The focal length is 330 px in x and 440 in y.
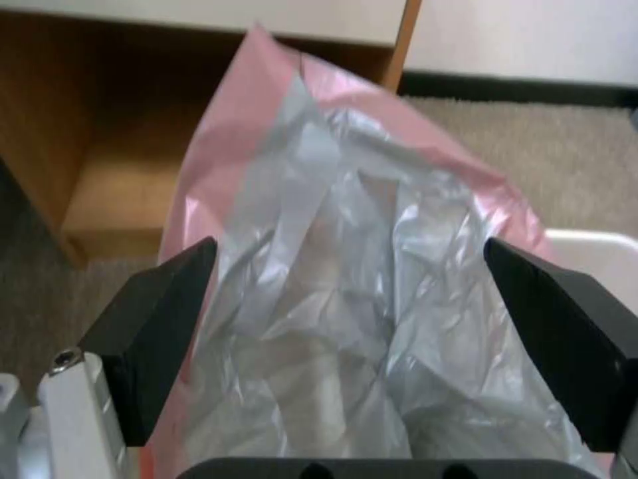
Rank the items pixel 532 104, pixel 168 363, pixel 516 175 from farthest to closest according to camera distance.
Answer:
pixel 532 104
pixel 516 175
pixel 168 363

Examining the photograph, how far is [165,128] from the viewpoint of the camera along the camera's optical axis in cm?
49.9

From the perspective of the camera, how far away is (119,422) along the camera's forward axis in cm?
7.1

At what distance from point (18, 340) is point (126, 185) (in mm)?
197

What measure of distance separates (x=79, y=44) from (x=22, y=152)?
0.549ft

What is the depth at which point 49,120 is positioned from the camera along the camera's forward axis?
15.12 inches

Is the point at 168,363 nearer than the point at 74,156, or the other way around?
the point at 168,363

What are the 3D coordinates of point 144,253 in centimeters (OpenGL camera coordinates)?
(-25.7, -1.6, -47.3)

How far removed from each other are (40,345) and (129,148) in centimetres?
22.6

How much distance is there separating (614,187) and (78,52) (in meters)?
1.023

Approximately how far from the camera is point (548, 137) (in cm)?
74.1

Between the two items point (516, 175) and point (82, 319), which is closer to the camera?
point (82, 319)

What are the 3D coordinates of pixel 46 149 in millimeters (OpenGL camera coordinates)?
(-325, 80, -380)

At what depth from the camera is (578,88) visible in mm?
775

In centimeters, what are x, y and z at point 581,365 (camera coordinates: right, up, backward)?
(6.4, -2.3, -7.8)

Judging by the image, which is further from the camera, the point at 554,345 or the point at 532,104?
the point at 532,104

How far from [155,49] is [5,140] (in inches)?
11.76

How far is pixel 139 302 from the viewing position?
83 mm

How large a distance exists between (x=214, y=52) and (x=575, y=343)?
0.620 meters

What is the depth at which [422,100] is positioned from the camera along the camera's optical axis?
0.724 meters

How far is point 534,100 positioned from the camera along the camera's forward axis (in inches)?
30.55

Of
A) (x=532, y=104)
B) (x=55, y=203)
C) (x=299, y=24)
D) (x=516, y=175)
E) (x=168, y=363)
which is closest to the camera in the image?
(x=168, y=363)

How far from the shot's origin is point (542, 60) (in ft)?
2.341
